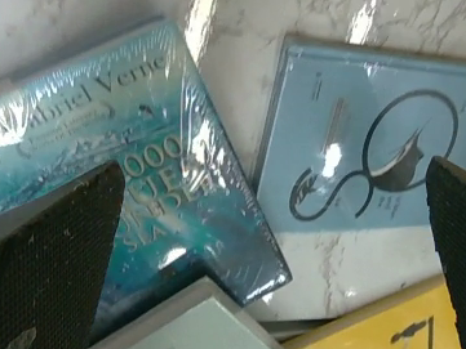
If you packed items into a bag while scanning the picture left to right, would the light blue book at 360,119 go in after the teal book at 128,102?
yes
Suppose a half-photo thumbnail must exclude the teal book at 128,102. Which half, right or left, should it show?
right
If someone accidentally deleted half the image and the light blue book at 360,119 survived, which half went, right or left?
left
